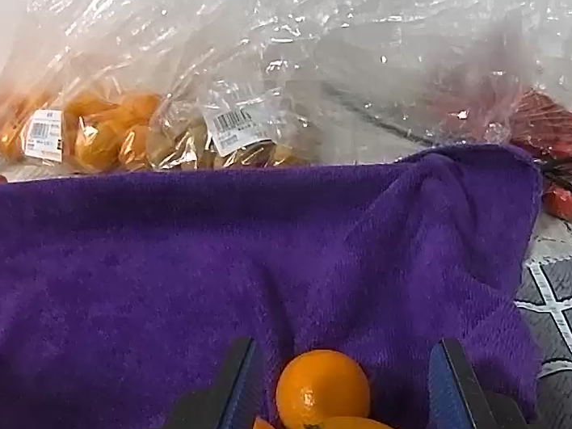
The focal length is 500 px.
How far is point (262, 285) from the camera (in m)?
0.219
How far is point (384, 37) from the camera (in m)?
0.247
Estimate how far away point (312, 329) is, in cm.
19.8
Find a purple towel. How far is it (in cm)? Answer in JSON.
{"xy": [141, 272], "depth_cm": 23.3}
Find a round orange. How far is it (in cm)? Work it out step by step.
Pixel: (323, 393)
Edges: (277, 411), (364, 372)
Apparent span = sqrt((364 - 277)**2 + (411 - 372)**2) = 95 px
Real span ~ 3.1 cm
Distance = focal length * real span / apparent span = 500 * 3.1 / 95 = 16.3 cm
